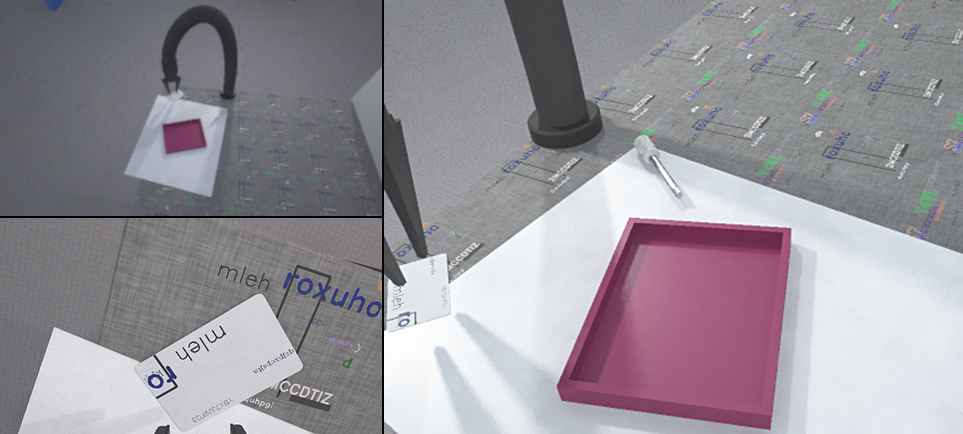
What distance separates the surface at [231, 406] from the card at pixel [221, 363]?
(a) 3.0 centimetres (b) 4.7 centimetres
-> a
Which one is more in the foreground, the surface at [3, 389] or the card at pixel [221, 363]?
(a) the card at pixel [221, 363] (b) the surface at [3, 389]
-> a
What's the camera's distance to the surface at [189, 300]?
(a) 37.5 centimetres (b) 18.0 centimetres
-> b
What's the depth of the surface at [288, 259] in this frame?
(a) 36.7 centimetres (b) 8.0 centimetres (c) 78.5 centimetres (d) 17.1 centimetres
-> d
